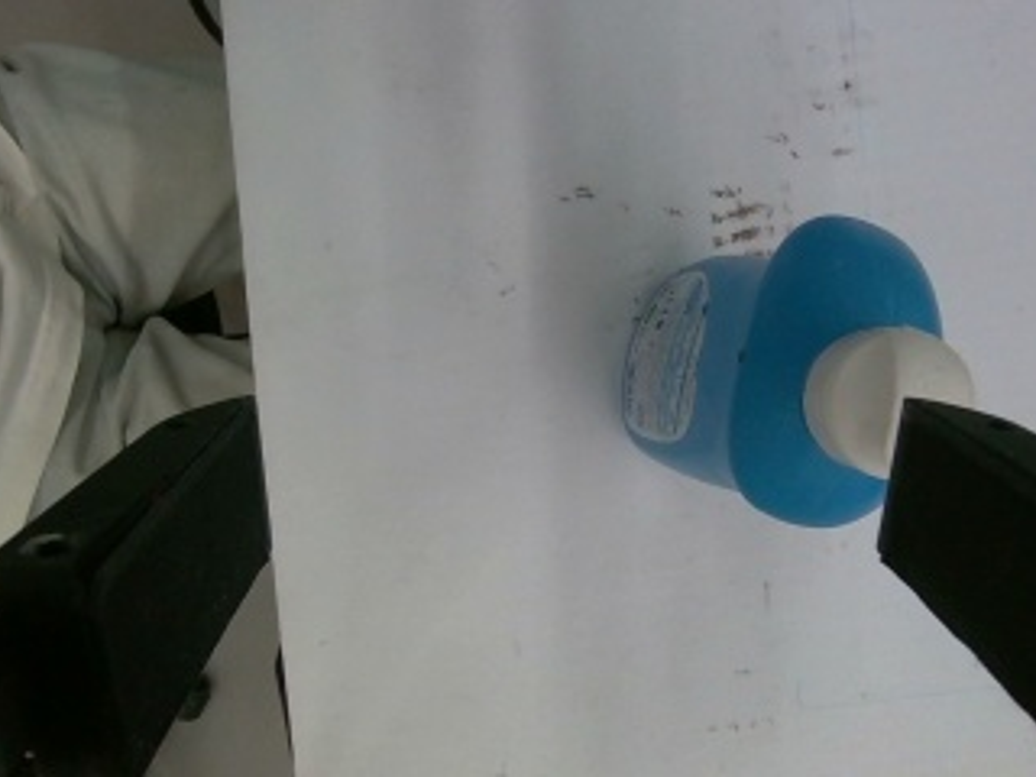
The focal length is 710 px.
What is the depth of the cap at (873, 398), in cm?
14.6
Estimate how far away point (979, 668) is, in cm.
34.6
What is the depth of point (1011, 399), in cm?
34.0
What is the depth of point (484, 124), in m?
0.329
